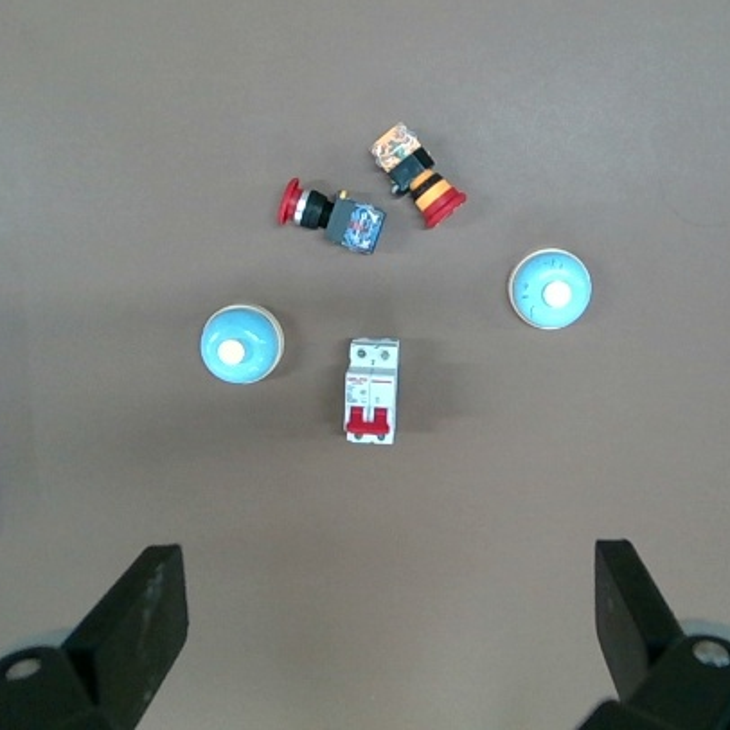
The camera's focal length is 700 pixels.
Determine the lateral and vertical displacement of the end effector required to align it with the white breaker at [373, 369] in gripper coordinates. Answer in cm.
left: 3.2 centimetres; down: 3.2 centimetres
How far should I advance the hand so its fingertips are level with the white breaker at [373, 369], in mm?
353 millimetres
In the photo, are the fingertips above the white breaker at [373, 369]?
no
